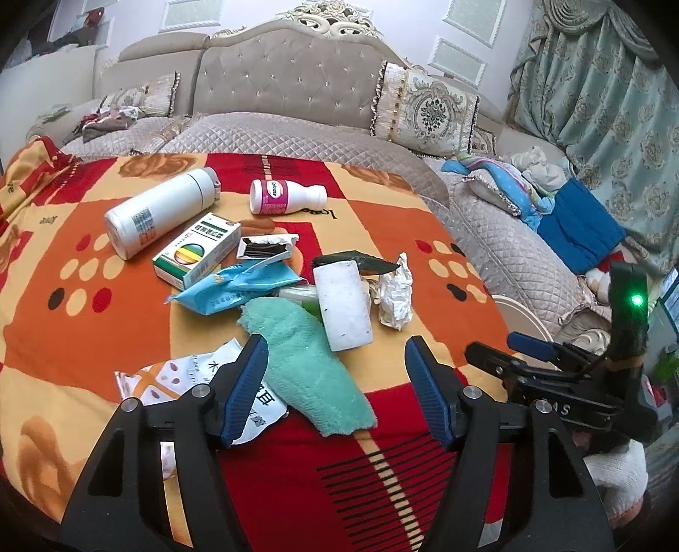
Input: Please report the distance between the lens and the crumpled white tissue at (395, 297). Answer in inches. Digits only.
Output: 9.2
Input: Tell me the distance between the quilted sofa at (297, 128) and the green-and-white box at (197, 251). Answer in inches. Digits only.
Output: 43.8
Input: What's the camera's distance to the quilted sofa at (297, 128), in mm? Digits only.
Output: 1112
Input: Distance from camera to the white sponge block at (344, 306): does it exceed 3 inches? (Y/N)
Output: Y
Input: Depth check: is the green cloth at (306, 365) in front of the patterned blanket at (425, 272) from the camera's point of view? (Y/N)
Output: Y
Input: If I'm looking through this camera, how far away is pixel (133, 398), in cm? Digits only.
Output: 6.3
